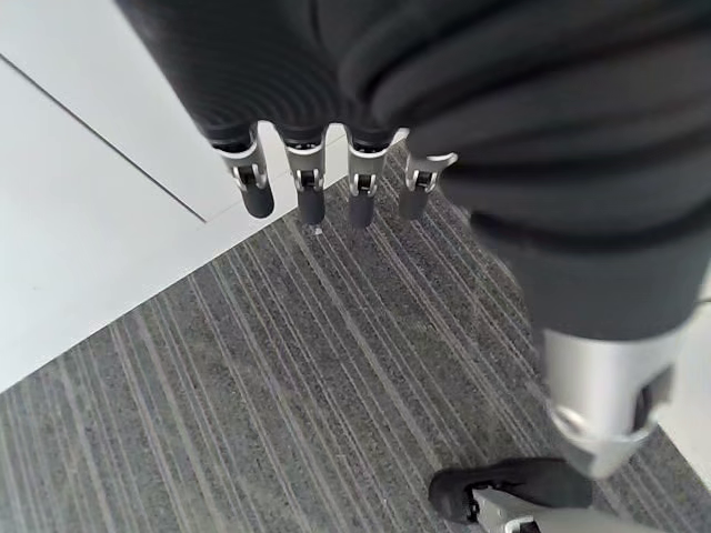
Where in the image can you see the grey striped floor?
[278,389]

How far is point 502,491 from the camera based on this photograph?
1.394 feet

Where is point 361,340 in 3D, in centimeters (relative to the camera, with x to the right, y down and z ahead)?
(-0.6, 8.3, 53.0)

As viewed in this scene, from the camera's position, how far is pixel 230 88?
7.1cm

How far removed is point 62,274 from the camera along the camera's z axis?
0.48 metres

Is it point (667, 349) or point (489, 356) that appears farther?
point (489, 356)

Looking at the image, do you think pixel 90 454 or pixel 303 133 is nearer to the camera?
pixel 303 133

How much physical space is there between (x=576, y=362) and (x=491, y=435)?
0.43m

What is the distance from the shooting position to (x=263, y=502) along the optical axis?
0.49 m

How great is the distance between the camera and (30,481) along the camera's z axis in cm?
54.9

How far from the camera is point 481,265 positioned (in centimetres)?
53.2

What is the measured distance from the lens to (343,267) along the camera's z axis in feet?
1.85

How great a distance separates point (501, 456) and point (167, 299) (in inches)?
22.63

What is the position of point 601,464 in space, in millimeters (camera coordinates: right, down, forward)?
(107, 81, 158)

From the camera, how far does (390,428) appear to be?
0.49 metres

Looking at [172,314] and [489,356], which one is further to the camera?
[172,314]

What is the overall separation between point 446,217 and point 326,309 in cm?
24.4

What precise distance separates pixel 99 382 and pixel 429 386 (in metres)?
0.54
